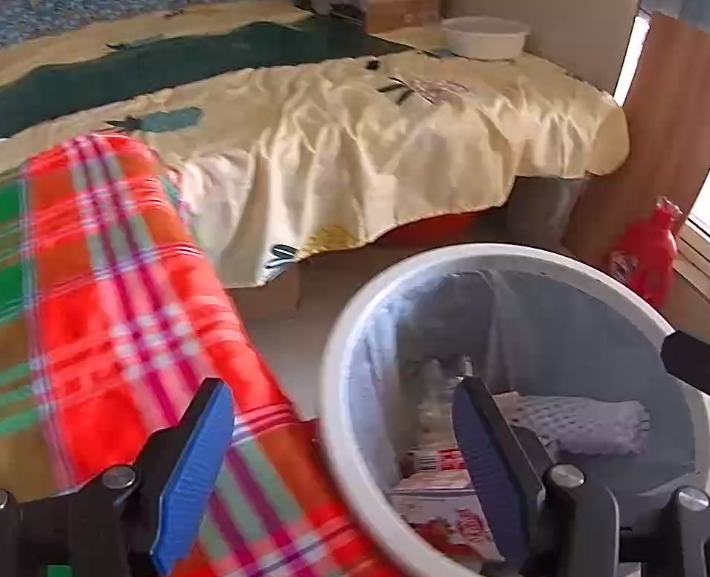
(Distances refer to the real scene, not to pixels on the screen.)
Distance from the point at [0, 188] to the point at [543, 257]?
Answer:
Roughly 0.462 metres.
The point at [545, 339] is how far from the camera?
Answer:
Roughly 0.327 metres.
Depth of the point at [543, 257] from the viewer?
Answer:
Roughly 0.308 metres.
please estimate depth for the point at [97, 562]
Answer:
Roughly 0.053 metres.
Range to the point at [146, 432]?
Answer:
Roughly 0.189 metres.
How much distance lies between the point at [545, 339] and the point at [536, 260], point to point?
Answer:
Roughly 0.063 metres.
